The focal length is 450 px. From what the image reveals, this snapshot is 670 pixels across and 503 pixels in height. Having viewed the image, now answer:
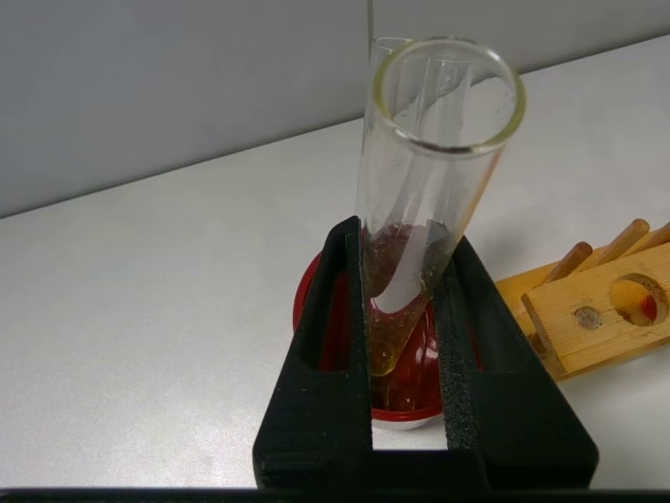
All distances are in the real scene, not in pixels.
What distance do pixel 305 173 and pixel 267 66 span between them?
7.5 cm

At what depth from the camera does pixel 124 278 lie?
0.982 feet

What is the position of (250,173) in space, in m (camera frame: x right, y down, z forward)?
(-0.060, -0.056, 0.325)

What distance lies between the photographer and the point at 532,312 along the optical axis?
0.579 feet

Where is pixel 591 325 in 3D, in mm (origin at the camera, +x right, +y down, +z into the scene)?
(99, 29, 169)

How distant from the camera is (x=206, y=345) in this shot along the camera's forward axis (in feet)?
0.897

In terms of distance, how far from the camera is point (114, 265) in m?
0.304

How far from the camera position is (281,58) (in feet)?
0.905

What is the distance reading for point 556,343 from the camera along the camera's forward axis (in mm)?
168

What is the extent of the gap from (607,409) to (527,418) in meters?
0.210

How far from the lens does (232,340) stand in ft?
0.897

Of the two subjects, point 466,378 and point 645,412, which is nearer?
point 466,378

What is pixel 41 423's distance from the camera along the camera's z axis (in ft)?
0.869

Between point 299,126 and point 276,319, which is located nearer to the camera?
point 276,319

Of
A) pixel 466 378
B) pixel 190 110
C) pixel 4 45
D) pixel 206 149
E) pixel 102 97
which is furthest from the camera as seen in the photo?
pixel 206 149

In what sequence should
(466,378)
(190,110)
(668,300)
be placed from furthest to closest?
(190,110) > (668,300) > (466,378)

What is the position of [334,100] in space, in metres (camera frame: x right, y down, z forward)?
(0.000, -0.107, 0.319)

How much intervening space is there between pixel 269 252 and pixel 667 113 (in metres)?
0.302

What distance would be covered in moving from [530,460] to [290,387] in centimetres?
4.0

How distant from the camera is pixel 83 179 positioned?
321mm

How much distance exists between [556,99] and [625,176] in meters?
0.078

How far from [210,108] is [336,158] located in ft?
0.296

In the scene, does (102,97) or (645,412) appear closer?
(645,412)
